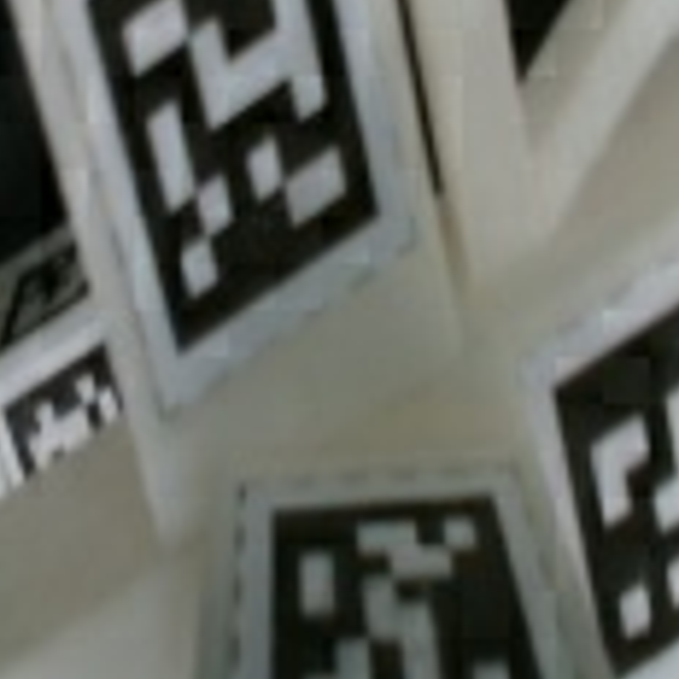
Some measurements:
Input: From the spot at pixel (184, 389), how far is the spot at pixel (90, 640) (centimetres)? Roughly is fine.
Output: 2 centimetres
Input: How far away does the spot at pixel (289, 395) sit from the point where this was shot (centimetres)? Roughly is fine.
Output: 9 centimetres
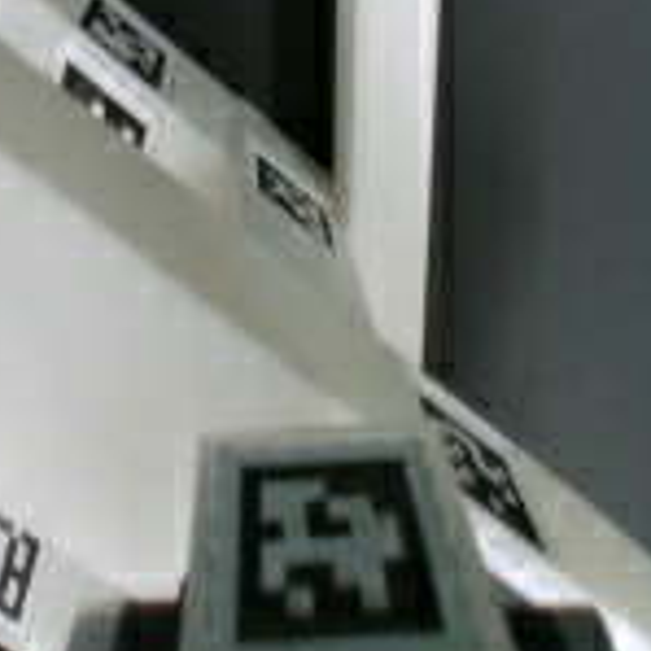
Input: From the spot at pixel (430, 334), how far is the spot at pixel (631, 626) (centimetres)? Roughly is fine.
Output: 10 centimetres
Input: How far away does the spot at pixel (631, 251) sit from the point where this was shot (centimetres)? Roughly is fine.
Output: 22 centimetres
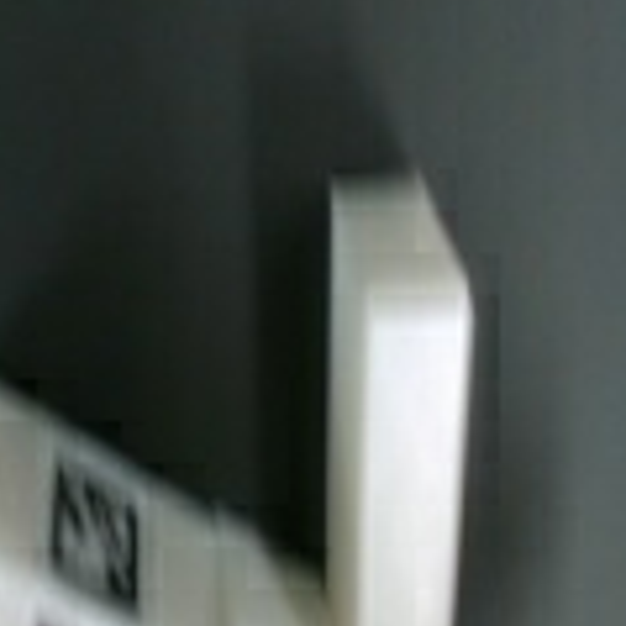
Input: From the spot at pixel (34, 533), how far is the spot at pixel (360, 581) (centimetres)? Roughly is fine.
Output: 7 centimetres
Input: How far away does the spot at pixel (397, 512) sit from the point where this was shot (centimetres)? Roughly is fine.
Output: 17 centimetres
